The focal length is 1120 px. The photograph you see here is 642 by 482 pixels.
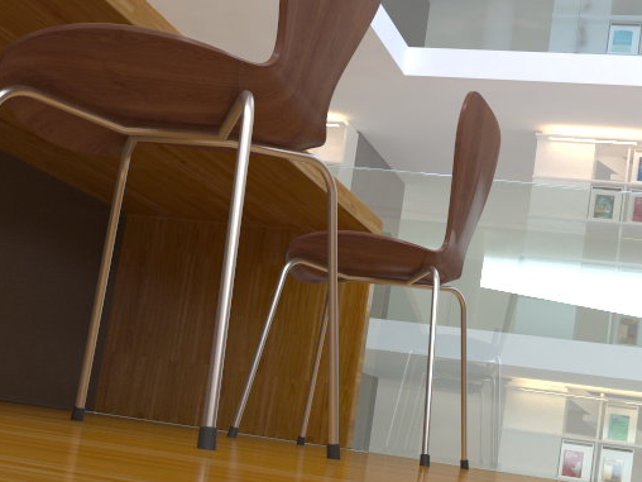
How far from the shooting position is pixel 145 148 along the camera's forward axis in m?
2.34

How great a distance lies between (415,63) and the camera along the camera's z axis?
8.41m

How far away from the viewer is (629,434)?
9.22 ft

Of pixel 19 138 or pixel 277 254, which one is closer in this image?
pixel 19 138

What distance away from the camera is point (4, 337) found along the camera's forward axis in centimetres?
264

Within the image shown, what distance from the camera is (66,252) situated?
2.87 meters

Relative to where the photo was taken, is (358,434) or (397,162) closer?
(358,434)

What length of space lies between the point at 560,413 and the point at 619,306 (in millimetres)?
315

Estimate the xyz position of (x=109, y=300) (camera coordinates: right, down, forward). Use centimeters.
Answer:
(-58, 16, 310)

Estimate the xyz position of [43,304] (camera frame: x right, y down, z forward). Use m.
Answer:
(-0.69, 0.16, 2.79)

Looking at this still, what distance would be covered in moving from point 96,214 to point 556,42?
19.3 ft

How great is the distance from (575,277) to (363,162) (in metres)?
7.44

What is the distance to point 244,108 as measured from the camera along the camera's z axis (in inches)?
44.0

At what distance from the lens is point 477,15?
847cm

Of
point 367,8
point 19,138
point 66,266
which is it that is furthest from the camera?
point 66,266

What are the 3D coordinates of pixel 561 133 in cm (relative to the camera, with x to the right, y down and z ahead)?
(199, -88, 924)

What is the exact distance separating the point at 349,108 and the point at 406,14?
111 centimetres

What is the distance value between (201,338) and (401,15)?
238 inches

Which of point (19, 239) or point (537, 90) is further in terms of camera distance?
point (537, 90)

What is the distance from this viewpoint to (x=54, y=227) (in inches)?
111

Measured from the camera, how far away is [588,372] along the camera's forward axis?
2862 millimetres

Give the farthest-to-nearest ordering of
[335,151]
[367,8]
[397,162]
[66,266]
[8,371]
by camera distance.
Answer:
1. [397,162]
2. [335,151]
3. [66,266]
4. [8,371]
5. [367,8]

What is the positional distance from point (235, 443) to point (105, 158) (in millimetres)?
1150
